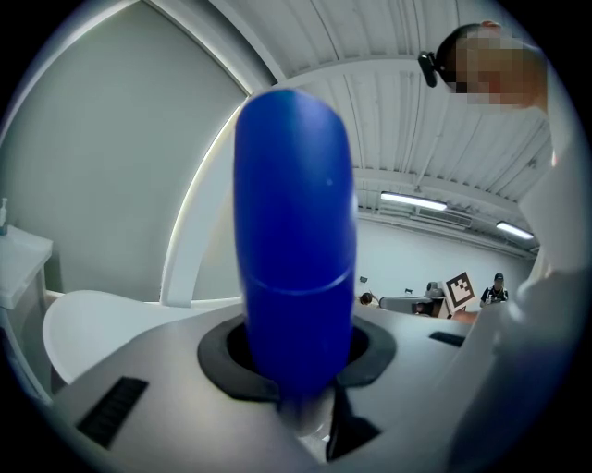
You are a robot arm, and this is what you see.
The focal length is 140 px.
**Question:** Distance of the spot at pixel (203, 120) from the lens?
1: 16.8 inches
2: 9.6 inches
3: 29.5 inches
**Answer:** 3

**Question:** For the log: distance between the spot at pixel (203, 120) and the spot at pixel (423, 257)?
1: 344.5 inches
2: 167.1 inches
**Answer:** 2

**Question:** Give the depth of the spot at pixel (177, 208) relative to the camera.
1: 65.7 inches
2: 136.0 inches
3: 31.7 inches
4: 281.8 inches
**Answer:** 3

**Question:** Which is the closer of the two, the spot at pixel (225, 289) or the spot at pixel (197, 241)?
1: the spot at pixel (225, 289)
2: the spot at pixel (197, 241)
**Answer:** 2

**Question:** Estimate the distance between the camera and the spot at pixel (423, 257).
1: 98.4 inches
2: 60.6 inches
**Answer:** 1

